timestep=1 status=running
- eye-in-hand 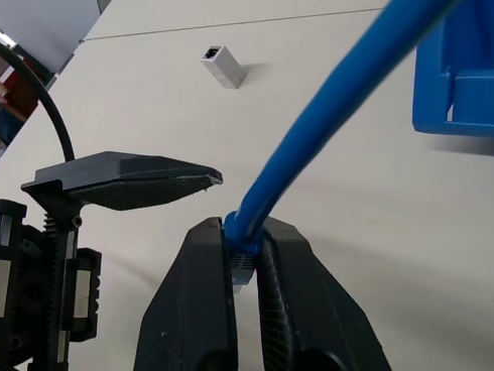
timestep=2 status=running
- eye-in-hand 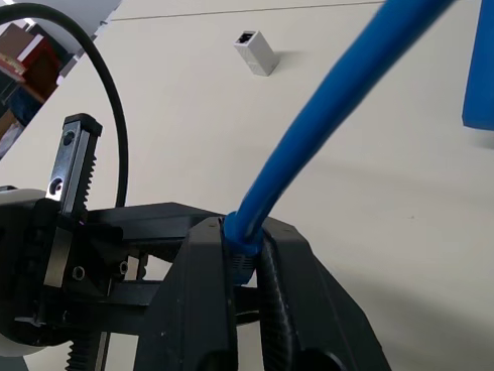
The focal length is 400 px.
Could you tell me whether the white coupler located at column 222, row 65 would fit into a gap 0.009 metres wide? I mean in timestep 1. no
